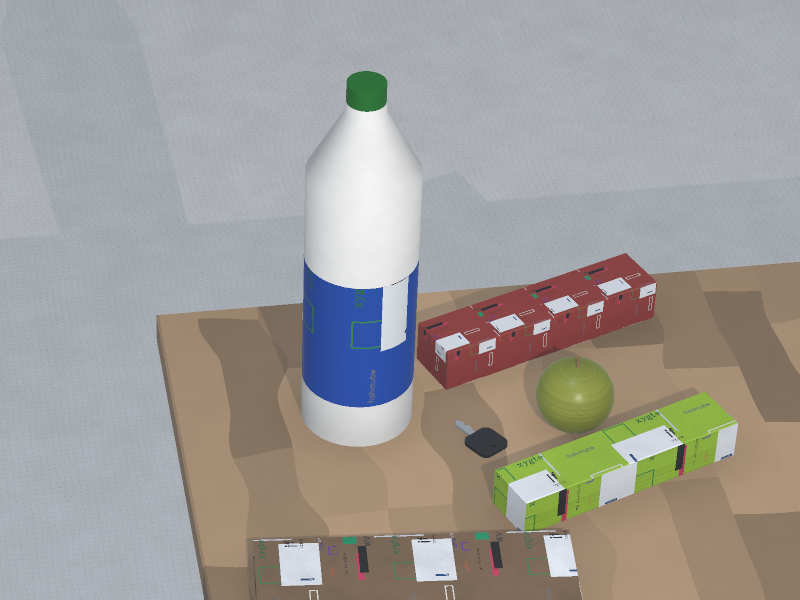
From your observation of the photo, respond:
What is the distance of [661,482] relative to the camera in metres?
2.221

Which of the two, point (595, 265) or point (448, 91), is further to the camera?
point (448, 91)

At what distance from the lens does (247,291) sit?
11.599 feet

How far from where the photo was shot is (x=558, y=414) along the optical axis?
7.338ft

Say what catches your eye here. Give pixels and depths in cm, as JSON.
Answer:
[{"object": "box", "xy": [535, 320], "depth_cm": 231.8}, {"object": "bottle", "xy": [360, 273], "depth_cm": 214.2}]

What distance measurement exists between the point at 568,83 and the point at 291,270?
57.6cm

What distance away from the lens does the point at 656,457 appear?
7.220ft

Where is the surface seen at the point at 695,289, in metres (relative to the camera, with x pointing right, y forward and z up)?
(0.250, 2.422, 0.009)

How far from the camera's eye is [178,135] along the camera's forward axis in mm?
3801

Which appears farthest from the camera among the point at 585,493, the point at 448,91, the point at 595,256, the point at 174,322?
the point at 448,91

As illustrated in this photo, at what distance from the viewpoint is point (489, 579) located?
6.913 ft

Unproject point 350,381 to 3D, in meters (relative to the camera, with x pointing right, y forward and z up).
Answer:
(-0.038, 2.205, -0.063)

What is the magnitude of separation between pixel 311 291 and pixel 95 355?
4.213 feet

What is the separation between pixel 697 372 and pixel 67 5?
1918mm

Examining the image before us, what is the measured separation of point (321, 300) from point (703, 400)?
318 mm

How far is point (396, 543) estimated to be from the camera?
2.135m

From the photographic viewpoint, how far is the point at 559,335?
7.673 ft

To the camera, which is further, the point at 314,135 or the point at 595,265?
the point at 314,135
